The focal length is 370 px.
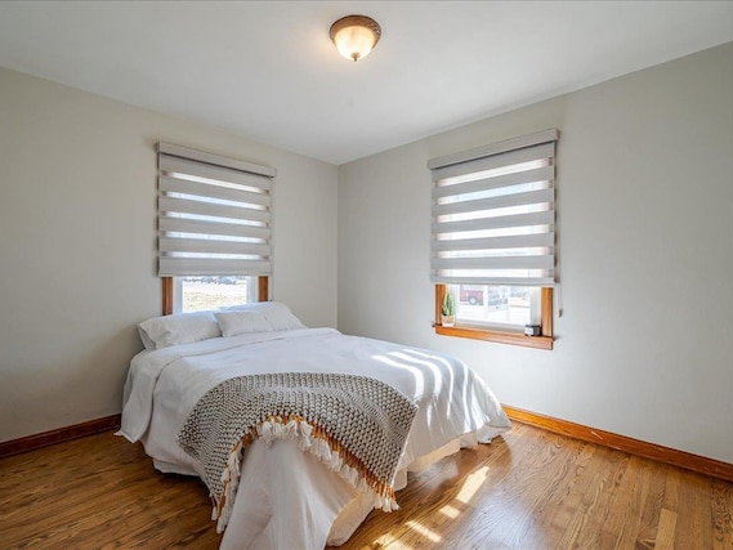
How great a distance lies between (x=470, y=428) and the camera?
225cm

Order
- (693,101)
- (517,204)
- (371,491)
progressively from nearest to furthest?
(371,491)
(693,101)
(517,204)

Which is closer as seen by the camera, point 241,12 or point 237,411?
point 237,411

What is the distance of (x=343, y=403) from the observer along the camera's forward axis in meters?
1.65

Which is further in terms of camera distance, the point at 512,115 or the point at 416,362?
the point at 512,115

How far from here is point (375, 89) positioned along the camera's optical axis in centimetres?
267

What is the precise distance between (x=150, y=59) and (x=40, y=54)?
2.10 ft

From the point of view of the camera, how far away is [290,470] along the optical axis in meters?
1.40

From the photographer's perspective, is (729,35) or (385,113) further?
(385,113)

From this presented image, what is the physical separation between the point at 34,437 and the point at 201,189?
211cm

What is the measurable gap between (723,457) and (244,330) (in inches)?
125

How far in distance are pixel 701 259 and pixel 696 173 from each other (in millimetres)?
515

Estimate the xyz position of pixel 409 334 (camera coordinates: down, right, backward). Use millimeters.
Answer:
(583, 414, -3665)

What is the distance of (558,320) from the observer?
109 inches

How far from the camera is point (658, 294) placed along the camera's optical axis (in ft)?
7.80

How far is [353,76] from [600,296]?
2.26 m

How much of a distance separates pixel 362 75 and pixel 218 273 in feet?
6.60

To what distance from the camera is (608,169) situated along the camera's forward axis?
257 centimetres

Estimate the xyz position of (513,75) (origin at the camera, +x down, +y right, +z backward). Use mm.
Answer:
(-1328, 973, -2494)

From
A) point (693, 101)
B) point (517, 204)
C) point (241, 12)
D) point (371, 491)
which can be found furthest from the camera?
point (517, 204)

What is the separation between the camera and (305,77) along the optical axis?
8.22ft

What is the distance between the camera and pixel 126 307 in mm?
2811

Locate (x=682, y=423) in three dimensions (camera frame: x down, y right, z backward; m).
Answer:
(0.90, 1.91, -2.30)
